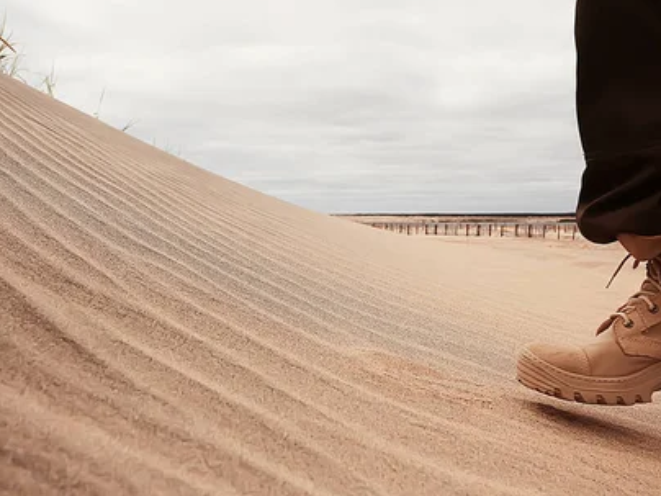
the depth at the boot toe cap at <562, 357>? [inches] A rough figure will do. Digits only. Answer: 38
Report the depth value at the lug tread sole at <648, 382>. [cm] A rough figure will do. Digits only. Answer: 95
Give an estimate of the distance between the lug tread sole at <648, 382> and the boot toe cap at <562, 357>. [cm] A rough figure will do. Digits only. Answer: 11
